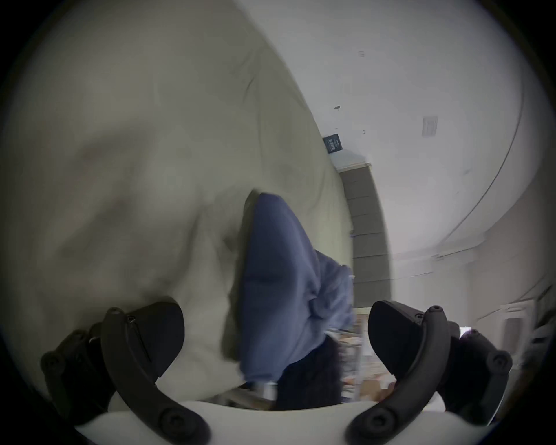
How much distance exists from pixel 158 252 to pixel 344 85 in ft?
3.941

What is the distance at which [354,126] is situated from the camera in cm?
98.9

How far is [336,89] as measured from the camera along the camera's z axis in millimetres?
774

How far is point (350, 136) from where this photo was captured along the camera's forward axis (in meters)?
1.067

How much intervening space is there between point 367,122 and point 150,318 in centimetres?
136.5

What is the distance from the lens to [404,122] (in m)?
0.840

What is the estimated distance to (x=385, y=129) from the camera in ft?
3.090

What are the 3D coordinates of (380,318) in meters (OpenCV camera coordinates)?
(0.054, 0.051, 0.066)

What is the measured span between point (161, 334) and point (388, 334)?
106 mm

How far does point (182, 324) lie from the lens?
0.068 m

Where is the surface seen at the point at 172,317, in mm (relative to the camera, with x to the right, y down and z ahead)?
(-52, 47, 61)

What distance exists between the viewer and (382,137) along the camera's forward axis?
1006 mm

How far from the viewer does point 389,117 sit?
0.847 meters

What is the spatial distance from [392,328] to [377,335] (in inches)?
0.54

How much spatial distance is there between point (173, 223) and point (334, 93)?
117.2cm

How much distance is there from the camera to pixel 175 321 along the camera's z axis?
6.3cm

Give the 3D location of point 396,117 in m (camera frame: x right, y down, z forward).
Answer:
(0.858, -0.770, 0.825)
